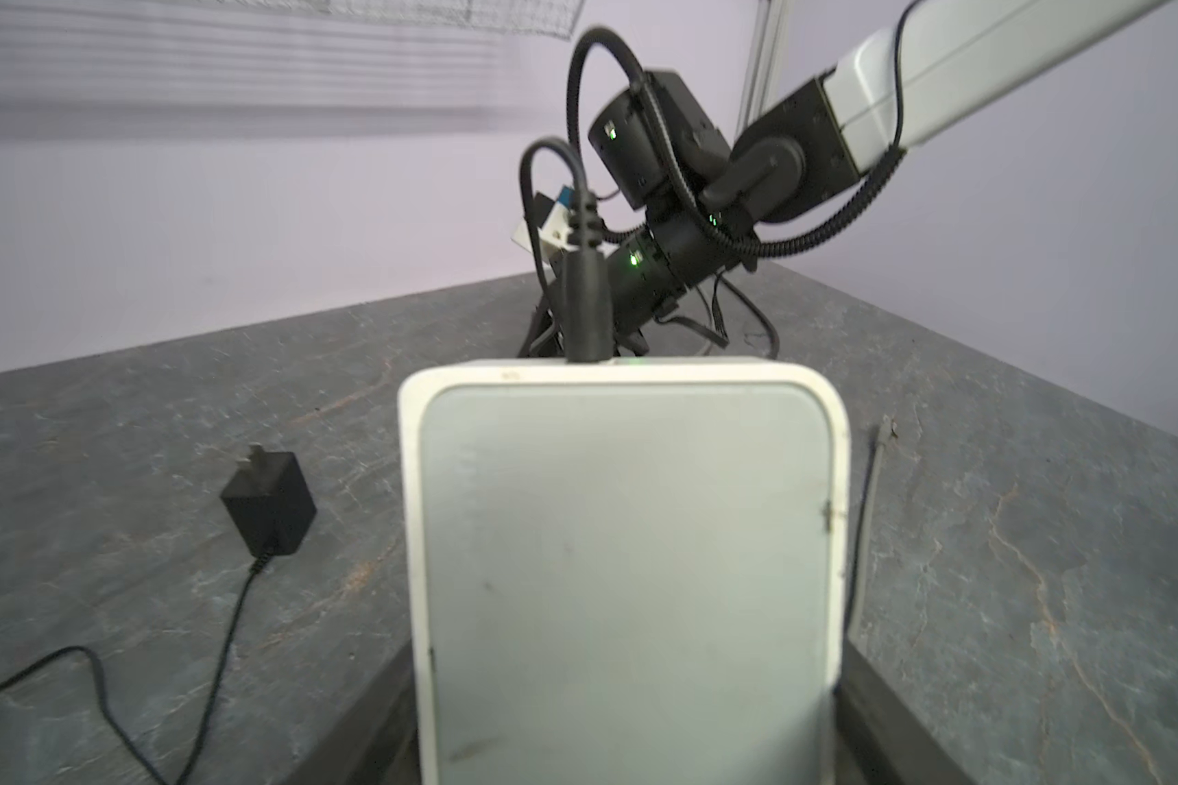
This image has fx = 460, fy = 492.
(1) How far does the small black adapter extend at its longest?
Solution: I'd put the small black adapter at 6.0 centimeters.
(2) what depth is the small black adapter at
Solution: Roughly 25.7 centimeters from the viewpoint.
